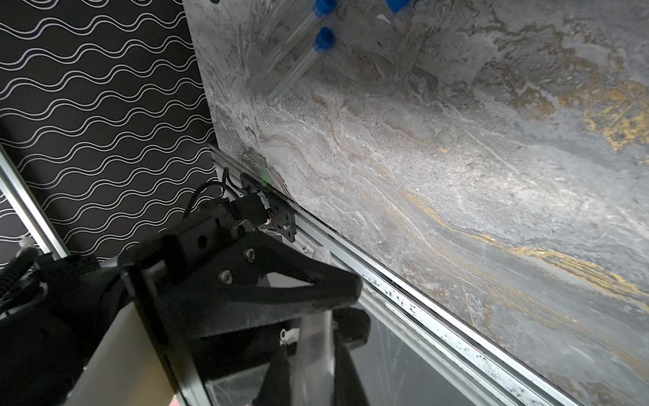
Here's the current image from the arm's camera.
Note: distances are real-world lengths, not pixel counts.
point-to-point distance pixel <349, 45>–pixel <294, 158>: 0.189 metres
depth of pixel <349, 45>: 0.268 metres
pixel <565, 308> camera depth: 0.199 metres
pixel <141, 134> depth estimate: 0.647 metres
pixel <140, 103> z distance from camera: 0.627 metres
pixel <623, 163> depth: 0.152 metres
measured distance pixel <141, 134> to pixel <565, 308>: 0.775 metres
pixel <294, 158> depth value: 0.426 metres
